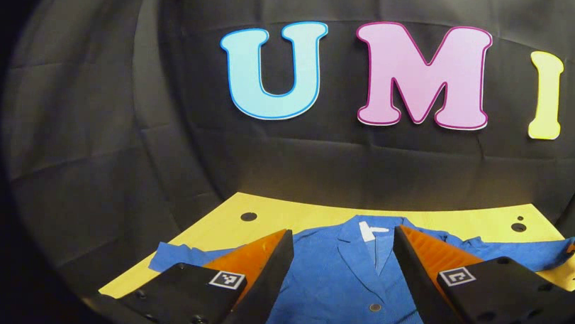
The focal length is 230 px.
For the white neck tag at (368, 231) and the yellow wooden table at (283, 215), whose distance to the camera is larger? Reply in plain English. I'd go with the yellow wooden table.
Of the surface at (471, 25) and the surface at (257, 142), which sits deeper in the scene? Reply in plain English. The surface at (257, 142) is further.
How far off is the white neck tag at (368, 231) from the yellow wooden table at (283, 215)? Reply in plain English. Close to 28.1 centimetres.
